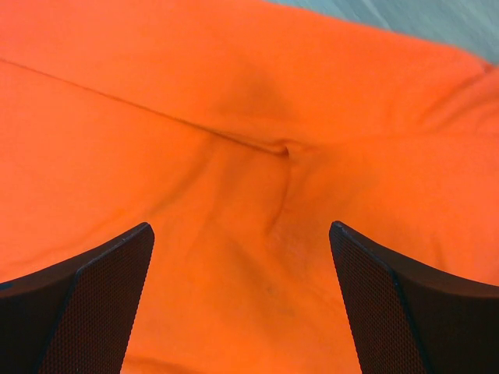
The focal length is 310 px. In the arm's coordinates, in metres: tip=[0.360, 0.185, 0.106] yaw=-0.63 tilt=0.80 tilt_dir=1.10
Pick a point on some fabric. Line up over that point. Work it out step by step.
Fabric: pixel (219, 128)
Spot straight below the gripper: (261, 206)
Error right in the image ≈ -0.031 m
Error up in the image ≈ 0.058 m
Image right, in the arm's axes = (cos(yaw), sin(yaw)) = (cos(-0.63), sin(-0.63)) = (0.808, -0.589)
Image up, in the arm's axes = (-sin(yaw), cos(yaw)) = (0.589, 0.808)
Move = error right · image right + error up · image up = -0.031 · (0.808, -0.589) + 0.058 · (0.589, 0.808) = (0.009, 0.065) m
Goal = tip + move = (0.360, 0.185) + (0.009, 0.065) = (0.369, 0.250) m
Length of the move = √(0.009² + 0.065²) = 0.066 m
Lined up already (within 0.02 m)? 0.066 ≥ 0.02, so no
